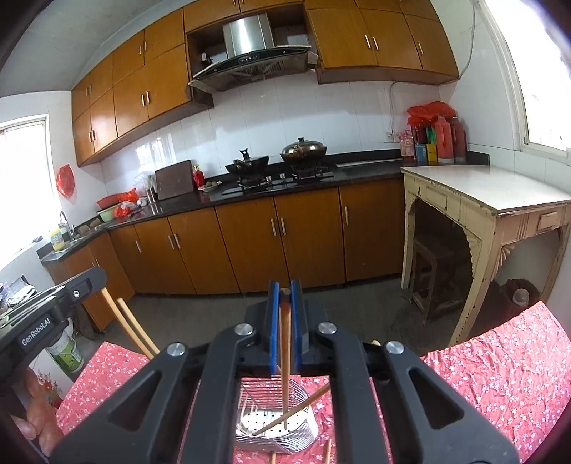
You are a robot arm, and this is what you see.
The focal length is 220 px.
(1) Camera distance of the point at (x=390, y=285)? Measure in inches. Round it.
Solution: It's roughly 53 in from the lens.
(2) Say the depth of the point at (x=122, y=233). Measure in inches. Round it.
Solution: Estimated at 57 in.
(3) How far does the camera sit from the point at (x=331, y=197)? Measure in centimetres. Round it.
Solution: About 120 cm.
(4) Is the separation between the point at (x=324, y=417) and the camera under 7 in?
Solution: no
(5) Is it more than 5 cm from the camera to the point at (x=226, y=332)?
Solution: yes
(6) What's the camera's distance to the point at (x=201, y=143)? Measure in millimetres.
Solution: Maybe 1667 mm.
